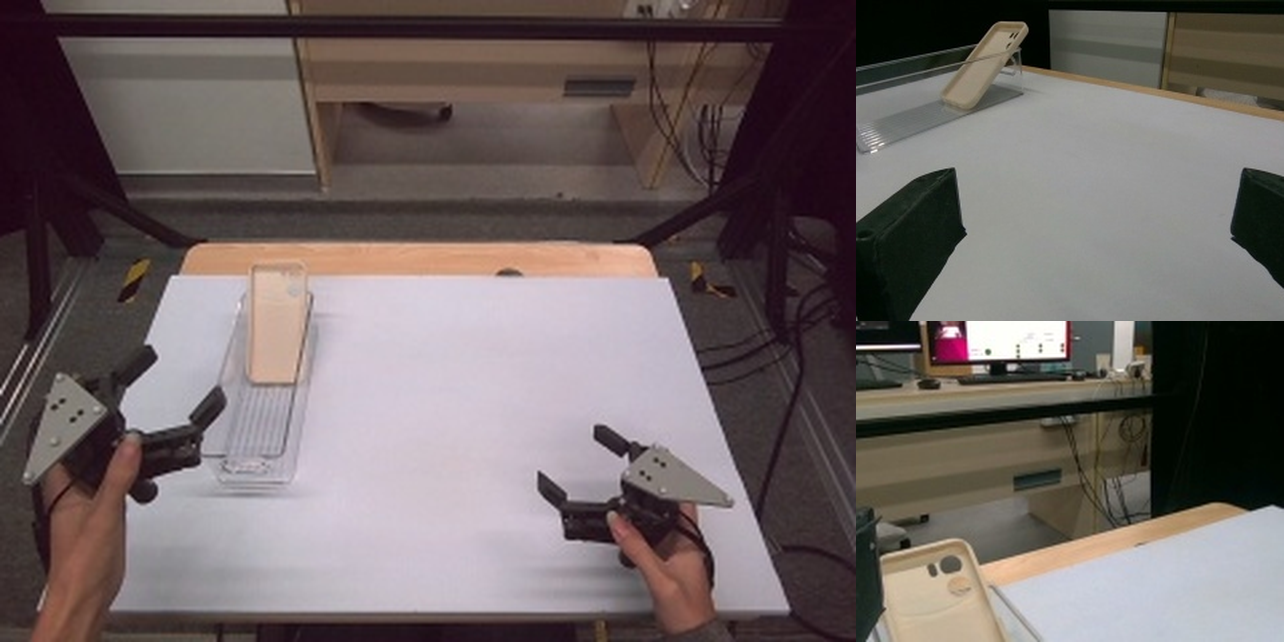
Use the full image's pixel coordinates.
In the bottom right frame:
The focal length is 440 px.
### What distance is the spot at pixel (968, 437) from the camera at, in feet? Round it. Answer in a sentence.
Along the camera's viewing axis, the spot at pixel (968, 437) is 5ft out.

### From this vantage point, how far off is the spot at pixel (974, 440), in feet? Round it. Answer in a sentence.
The distance from the camera to the spot at pixel (974, 440) comes out to 5ft.

### Compute the depth of the spot at pixel (1232, 382) in camera coordinates. (Unit: feet) Round it. Answer in a sentence.
The distance between the lens and the spot at pixel (1232, 382) is 5ft.

